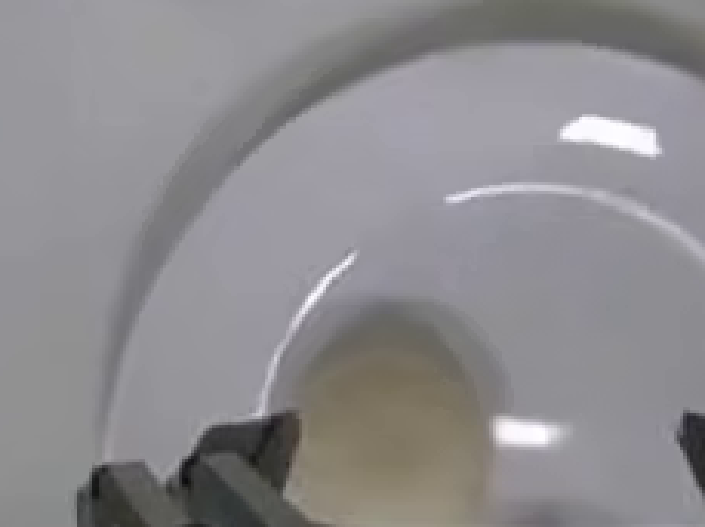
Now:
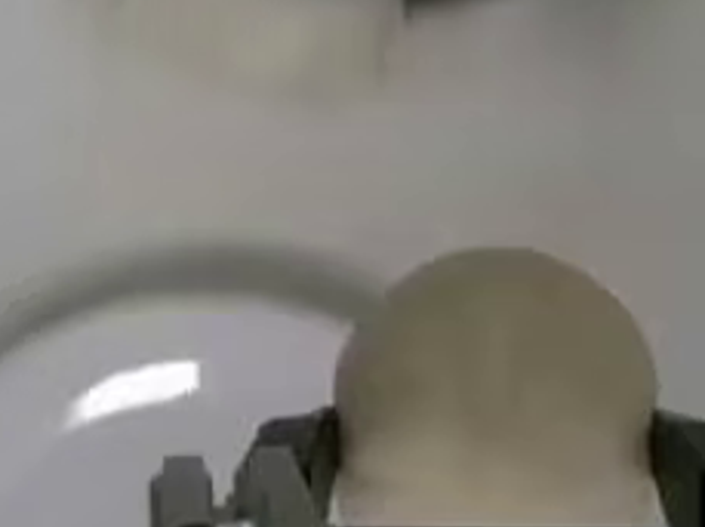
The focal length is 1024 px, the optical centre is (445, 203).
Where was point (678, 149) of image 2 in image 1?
out of view
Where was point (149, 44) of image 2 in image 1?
out of view
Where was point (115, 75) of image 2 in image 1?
out of view
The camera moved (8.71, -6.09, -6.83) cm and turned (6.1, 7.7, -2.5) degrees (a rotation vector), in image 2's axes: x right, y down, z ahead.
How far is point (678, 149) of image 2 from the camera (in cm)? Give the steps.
Match in image 1: out of view, so can't triangulate
Estimated depth ≈ 53.7 cm
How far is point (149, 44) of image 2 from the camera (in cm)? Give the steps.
Match in image 1: out of view, so can't triangulate
Estimated depth ≈ 46.9 cm
